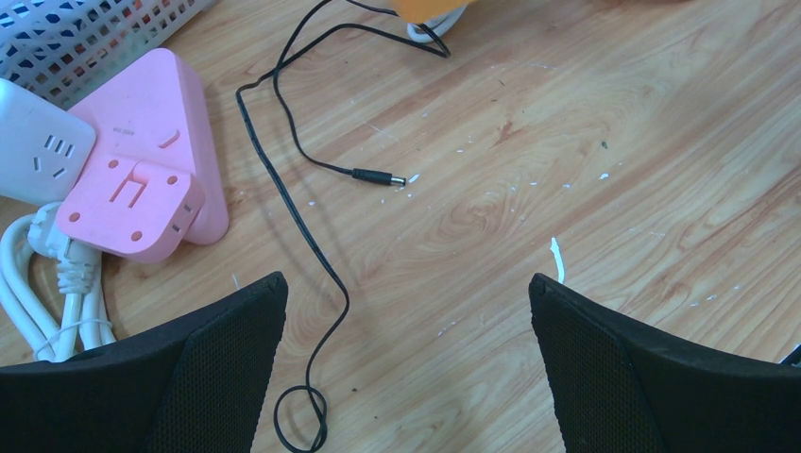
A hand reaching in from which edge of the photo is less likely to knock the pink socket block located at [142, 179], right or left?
right
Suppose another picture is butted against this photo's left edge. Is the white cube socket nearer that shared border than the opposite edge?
yes
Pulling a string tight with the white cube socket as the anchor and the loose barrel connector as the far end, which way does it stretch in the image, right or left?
right
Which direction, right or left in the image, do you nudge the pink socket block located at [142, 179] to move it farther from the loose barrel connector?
left
